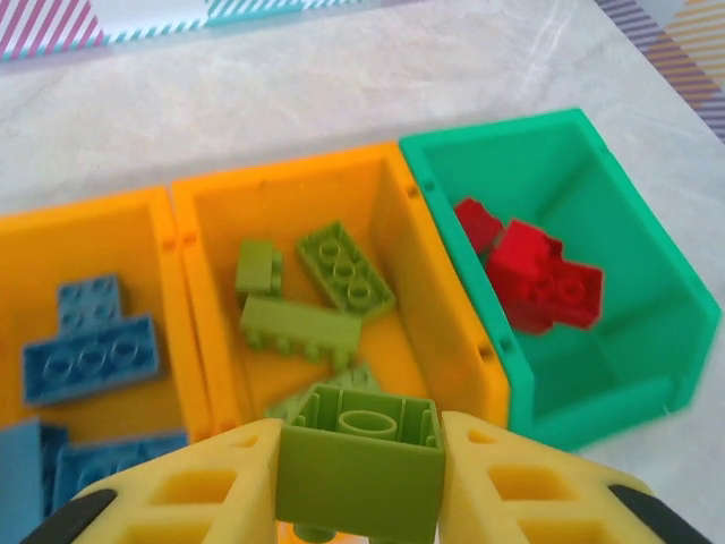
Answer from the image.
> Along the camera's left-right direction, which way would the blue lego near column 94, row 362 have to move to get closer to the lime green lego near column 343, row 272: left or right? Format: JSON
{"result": "right"}
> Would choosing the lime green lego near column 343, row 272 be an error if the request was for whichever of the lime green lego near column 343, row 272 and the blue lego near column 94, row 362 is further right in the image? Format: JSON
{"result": "no"}
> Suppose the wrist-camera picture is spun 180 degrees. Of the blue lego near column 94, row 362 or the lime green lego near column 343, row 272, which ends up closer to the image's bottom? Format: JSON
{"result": "the lime green lego"}
